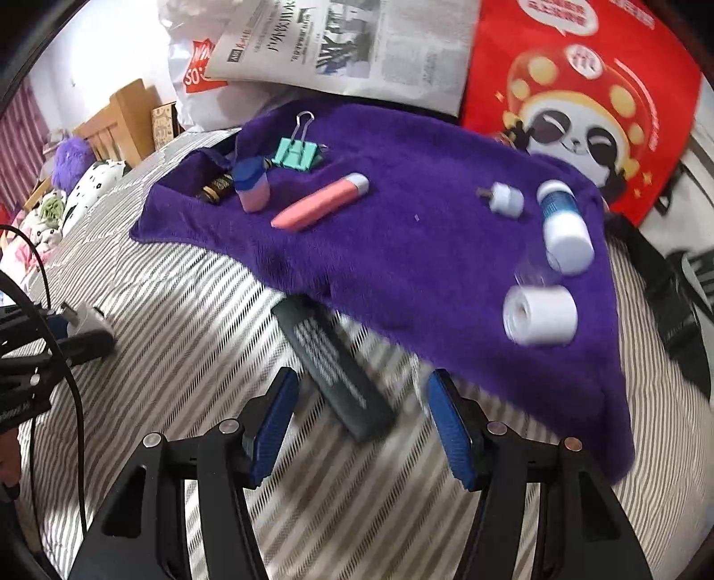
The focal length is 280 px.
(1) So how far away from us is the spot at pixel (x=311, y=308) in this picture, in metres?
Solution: 0.132 metres
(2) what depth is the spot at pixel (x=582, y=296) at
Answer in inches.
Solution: 5.2 inches
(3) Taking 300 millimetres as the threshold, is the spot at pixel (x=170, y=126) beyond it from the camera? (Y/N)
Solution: Y
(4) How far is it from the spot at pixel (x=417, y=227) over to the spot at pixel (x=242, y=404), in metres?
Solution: 0.147 metres
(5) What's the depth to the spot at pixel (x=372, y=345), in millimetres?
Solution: 132 millimetres
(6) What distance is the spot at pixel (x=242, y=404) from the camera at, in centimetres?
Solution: 11.5 centimetres
